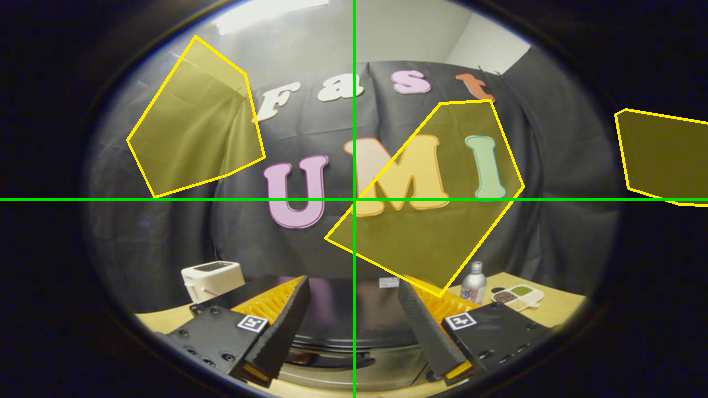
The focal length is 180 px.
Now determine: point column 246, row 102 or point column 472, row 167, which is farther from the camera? Point column 246, row 102
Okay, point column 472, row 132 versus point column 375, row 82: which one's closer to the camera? Point column 472, row 132
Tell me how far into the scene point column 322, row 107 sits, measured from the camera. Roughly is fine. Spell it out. Twenty-eight inches
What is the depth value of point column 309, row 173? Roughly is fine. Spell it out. Twenty-seven inches
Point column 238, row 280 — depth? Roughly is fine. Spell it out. Twenty inches
